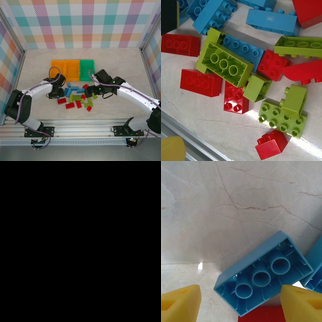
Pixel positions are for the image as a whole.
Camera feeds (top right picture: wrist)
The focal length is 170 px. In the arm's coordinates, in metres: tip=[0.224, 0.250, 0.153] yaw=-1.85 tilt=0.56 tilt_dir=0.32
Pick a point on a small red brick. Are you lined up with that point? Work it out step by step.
Small red brick: pixel (272, 144)
Going straight down, the gripper lands at: (300, 110)
Error right in the picture ≈ -0.037 m
Error up in the picture ≈ -0.046 m
Picture right, in the arm's axes = (cos(yaw), sin(yaw)) = (cos(-1.85), sin(-1.85)) = (-0.276, -0.961)
Picture up, in the arm's axes = (-sin(yaw), cos(yaw)) = (0.961, -0.276)
Move = error right × picture right + error up × picture up = -0.037 × (-0.276, -0.961) + (-0.046) × (0.961, -0.276) = (-0.034, 0.048) m
Goal = tip + move = (0.224, 0.250) + (-0.034, 0.048) = (0.190, 0.298) m
Length of the move = √((-0.034)² + 0.048²) = 0.059 m
Lined up (within 0.02 m)? 0.059 ≥ 0.02, so no
